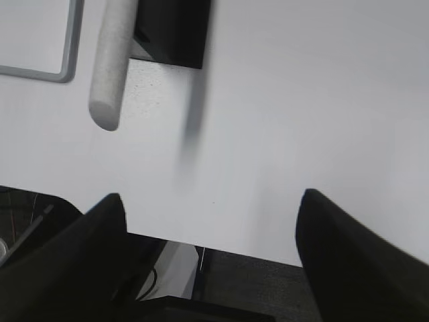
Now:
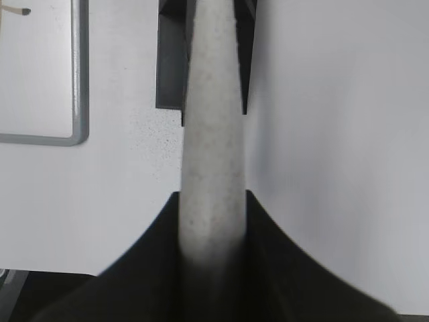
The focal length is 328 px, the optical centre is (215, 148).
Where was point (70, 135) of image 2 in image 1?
[59, 72]
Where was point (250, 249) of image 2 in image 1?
on the gripper
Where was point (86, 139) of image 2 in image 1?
[72, 79]
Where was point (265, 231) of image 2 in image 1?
on the gripper
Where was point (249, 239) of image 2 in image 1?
on the gripper
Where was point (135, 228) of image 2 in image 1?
[101, 160]
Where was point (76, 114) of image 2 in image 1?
[66, 55]
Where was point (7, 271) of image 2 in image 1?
out of view
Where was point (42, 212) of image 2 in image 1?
[27, 137]
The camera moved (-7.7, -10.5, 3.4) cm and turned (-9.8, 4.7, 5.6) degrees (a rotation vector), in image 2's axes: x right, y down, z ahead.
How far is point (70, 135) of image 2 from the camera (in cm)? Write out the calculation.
Match in image 1: (59, 72)
Lens distortion: small
Without the rotation = (59, 72) rotated by (9.8, -4.7, -5.6) degrees = (4, 24)
Shift in y = 24 - 135 = -111 px
Pixels from centre = 24 - 148 = -124 px
Depth = (focal length · move down - pixels from centre · move ahead) / shift = (328 · (-10.5) - (-124) · 3.4) / (-111) = (-3444 - (-421.6)) / (-111) = -3022.4 / (-111) = 27.2 cm
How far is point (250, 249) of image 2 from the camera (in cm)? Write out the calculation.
Match in image 1: it moves with the camera, so can't triangulate
Estimated depth ≈ 8.4 cm
